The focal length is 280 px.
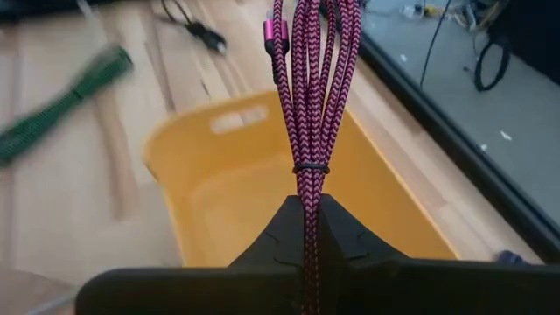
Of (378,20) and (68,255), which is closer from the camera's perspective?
(68,255)

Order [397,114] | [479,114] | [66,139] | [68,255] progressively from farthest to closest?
[479,114], [397,114], [66,139], [68,255]

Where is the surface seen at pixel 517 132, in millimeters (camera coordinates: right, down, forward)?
(1291, -146, 1504)

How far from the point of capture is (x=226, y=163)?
24.3cm

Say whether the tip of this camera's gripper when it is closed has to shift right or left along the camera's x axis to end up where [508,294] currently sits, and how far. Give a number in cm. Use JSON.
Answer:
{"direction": "right", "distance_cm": 1.8}

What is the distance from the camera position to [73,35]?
0.354m

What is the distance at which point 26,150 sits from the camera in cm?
25.8

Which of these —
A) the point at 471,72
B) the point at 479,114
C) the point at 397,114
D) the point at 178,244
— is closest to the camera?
the point at 178,244

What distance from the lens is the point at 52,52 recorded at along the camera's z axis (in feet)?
1.096

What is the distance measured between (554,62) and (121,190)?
7.953ft

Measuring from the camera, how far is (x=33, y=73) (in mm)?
314

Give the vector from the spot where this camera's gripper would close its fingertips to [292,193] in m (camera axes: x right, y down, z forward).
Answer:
(0.003, 0.012, 0.140)

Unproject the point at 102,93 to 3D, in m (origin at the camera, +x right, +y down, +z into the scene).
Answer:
(-0.190, -0.072, 0.304)

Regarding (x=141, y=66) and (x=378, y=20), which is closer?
(x=141, y=66)

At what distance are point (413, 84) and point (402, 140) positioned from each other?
7.7cm

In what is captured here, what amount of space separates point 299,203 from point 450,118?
0.277 meters

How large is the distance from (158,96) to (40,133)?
112mm

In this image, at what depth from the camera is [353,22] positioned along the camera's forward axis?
4.27 inches

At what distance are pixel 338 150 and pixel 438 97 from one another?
1.710 meters

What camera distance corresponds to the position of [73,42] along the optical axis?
347 mm

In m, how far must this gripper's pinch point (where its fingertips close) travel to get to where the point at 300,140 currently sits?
0.026

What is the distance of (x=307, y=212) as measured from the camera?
0.091m

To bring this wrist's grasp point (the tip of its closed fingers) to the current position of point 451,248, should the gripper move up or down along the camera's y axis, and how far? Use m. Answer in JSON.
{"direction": "down", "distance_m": 0.031}

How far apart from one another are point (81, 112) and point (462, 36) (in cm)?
243.1

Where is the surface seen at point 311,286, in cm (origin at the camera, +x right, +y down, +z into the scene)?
(1.1, 3.9, 8.7)

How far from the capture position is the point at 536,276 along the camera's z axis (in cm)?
3.4

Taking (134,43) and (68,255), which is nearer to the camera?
(68,255)
